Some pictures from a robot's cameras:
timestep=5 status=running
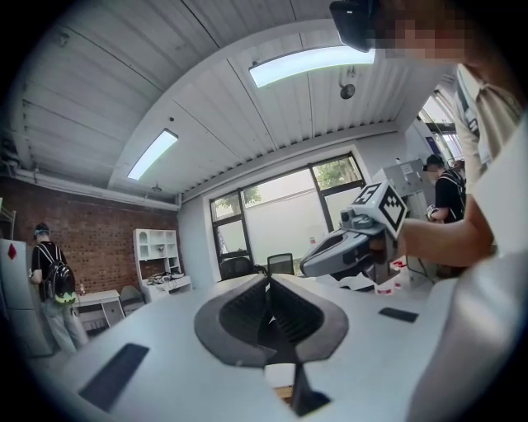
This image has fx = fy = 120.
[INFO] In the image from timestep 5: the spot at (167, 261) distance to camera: 2.36 m
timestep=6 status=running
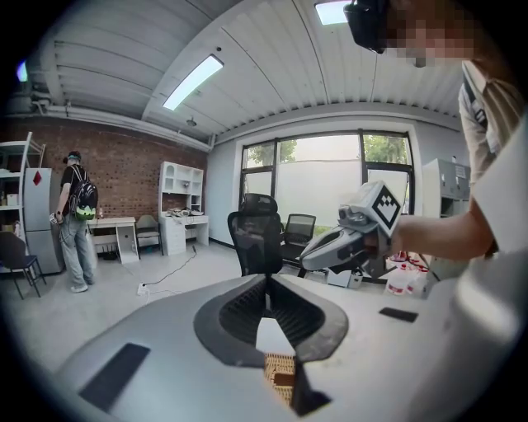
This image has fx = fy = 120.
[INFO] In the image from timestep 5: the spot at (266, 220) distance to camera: 2.68 m
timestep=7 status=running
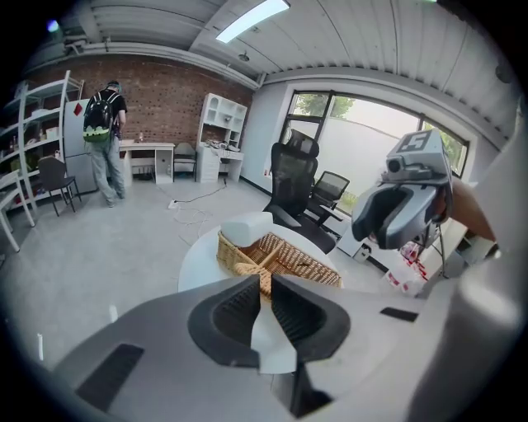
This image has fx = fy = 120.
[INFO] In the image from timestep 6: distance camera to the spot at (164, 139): 2.15 m
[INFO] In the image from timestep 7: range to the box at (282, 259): 0.35 m
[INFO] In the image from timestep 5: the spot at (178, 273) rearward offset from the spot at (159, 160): 0.67 m
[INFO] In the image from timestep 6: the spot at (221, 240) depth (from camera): 3.04 m
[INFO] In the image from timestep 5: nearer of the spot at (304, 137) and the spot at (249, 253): the spot at (304, 137)
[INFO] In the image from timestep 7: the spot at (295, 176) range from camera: 1.01 m
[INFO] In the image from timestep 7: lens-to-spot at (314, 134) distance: 2.26 m
